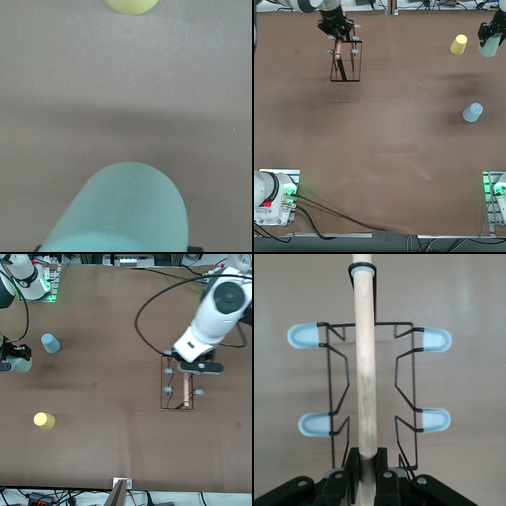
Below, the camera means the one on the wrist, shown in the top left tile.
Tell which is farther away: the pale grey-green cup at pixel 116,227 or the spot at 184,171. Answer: The spot at 184,171 is farther.
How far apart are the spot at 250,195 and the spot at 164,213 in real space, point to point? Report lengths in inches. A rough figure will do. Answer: Straight line: 13 in.
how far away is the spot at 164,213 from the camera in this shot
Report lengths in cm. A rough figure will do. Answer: I'd estimate 14 cm.
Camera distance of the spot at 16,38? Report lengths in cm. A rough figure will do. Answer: Approximately 41 cm.
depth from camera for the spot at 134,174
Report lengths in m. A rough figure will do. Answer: It's about 0.17 m away.
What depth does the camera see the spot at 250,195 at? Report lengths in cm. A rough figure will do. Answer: The camera is 42 cm from the spot at 250,195.
